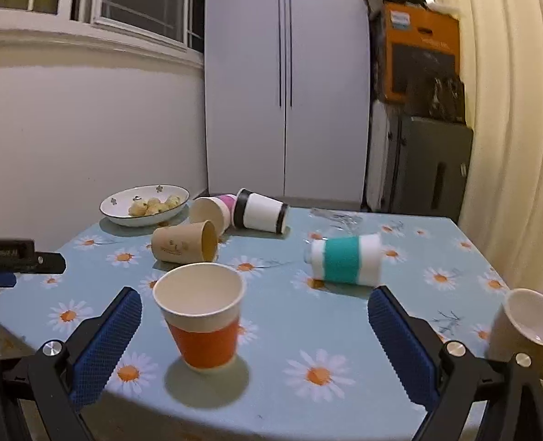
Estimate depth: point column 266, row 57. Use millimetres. 1488
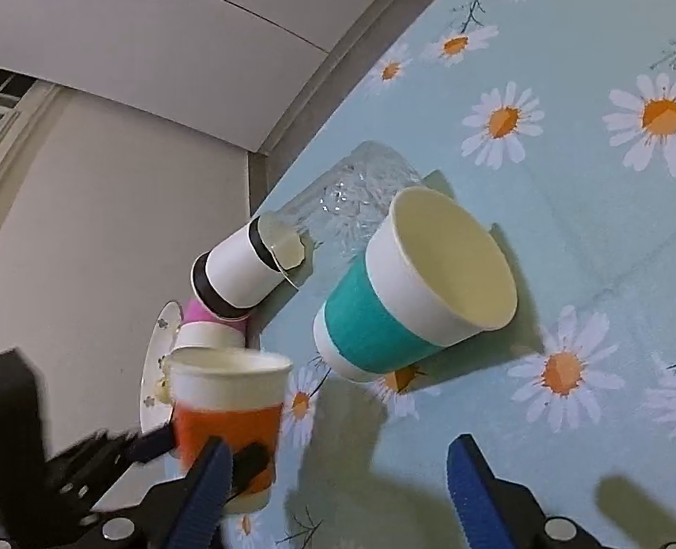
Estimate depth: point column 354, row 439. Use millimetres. 267
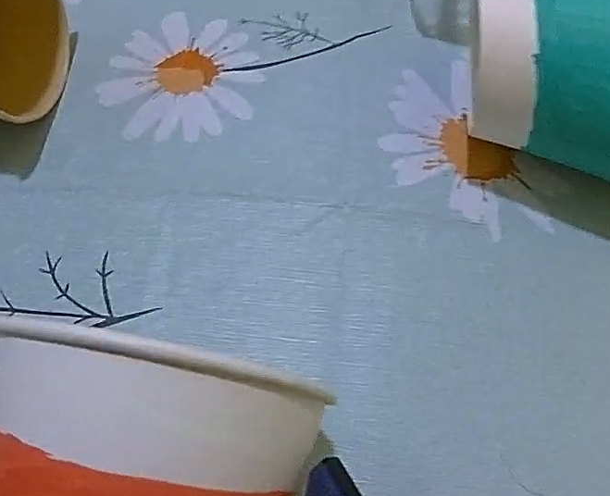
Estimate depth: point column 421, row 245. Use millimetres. 173
